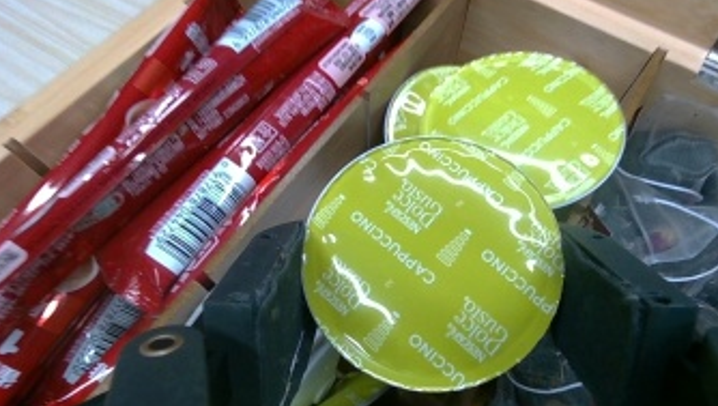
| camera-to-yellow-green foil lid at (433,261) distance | 8.6 cm |
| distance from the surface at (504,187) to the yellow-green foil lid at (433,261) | 1.9 cm |
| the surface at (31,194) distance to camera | 13.4 cm |
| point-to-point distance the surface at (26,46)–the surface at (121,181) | 19.6 cm |
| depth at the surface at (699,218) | 13.0 cm |
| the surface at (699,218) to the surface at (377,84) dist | 10.3 cm |
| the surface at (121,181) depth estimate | 12.1 cm |
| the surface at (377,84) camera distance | 14.6 cm |
